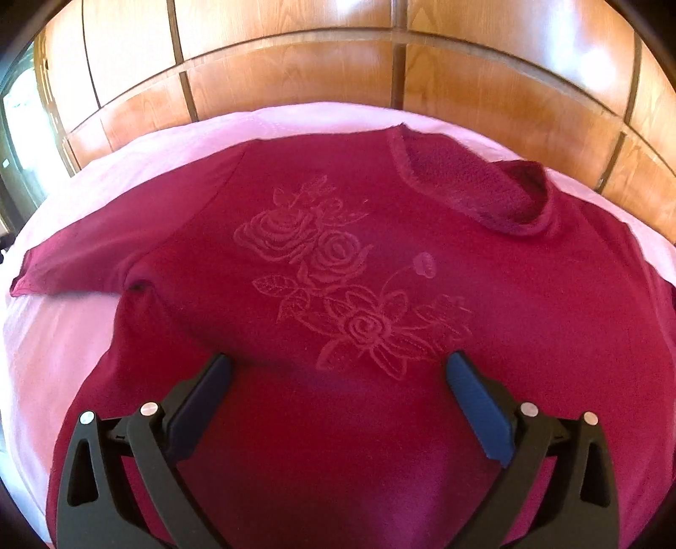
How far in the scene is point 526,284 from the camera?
0.395 feet

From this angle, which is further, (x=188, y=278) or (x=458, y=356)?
(x=188, y=278)

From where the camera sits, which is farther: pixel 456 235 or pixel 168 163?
pixel 168 163

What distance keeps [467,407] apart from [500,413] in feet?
0.069

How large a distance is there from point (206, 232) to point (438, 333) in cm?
13.7

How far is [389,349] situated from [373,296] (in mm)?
26

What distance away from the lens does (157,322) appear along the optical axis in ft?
0.363

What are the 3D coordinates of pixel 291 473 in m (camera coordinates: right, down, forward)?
(-0.017, 0.071, 0.078)

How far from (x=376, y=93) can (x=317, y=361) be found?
35.6 cm

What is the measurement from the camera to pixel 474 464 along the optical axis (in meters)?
0.075

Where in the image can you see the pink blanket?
[47, 351]

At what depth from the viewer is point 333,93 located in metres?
0.301

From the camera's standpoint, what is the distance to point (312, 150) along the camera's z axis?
17.4 cm

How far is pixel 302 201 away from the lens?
0.490ft

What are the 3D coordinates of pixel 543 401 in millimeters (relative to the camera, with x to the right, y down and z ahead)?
(98, 56, 86)

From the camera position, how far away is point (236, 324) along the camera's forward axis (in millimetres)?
109

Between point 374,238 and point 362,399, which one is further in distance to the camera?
point 374,238

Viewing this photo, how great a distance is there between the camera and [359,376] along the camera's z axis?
0.101 metres
